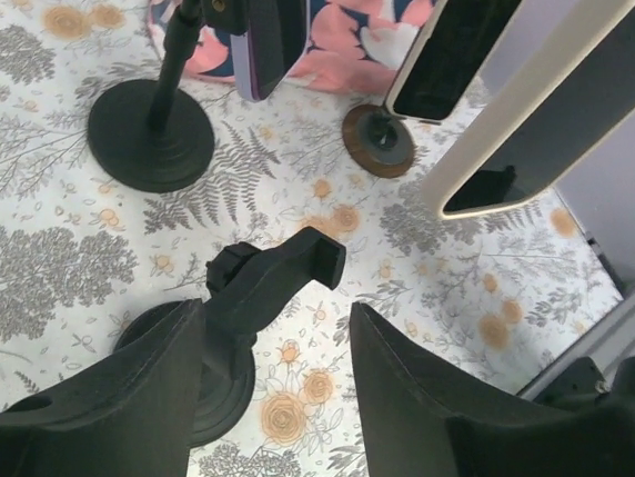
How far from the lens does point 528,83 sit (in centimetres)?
13.7

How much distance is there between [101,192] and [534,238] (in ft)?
1.65

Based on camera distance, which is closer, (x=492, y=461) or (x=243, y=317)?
(x=492, y=461)

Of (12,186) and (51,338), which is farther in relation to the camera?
(12,186)

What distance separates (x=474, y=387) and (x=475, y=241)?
50.0 centimetres

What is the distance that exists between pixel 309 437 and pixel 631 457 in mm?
388

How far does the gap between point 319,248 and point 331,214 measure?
27.3 cm

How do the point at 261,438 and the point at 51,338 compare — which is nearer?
the point at 51,338

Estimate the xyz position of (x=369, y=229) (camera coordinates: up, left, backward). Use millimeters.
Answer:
(9, -52, -501)

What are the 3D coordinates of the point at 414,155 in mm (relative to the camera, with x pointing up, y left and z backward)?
(97, -113, -572)

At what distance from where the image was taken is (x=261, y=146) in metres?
0.48

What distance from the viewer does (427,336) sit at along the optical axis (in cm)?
48.2

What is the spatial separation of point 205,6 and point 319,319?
0.28m

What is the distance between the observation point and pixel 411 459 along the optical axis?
0.255 feet

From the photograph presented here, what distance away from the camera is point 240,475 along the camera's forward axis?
0.36 metres

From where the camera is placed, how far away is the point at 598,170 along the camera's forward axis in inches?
27.14

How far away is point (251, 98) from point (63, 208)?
187 mm

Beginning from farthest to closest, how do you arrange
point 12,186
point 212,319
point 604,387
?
1. point 604,387
2. point 12,186
3. point 212,319

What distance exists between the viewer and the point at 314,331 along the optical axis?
43.0 cm

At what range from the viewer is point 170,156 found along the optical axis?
1.355 ft

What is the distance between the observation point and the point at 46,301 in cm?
34.2

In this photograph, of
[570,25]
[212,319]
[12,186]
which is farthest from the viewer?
[12,186]

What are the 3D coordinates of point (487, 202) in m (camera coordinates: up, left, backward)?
(0.013, -0.061, -0.176)
